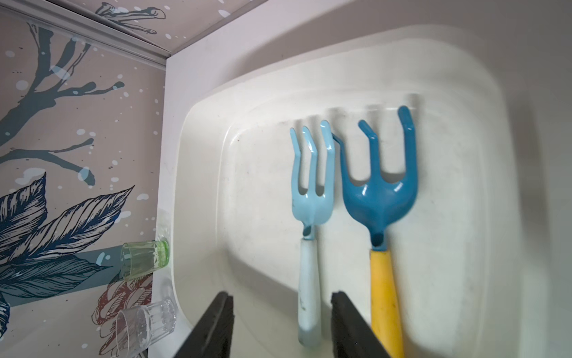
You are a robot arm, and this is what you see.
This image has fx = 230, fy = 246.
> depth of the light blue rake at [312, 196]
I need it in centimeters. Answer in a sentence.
The distance from the camera to the light blue rake at [312, 196] is 25.9 centimeters.
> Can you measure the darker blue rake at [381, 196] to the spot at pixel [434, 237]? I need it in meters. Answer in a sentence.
Measured point to point, the darker blue rake at [381, 196] and the spot at pixel [434, 237] are 0.050 meters apart.
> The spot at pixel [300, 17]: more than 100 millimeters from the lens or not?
Yes.
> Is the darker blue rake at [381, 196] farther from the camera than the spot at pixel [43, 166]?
No.
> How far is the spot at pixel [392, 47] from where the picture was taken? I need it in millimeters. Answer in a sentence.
The camera is separated from the spot at pixel [392, 47] by 146 millimeters.
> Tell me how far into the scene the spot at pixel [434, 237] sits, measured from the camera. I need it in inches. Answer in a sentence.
The spot at pixel [434, 237] has a depth from the camera of 7.7 inches.
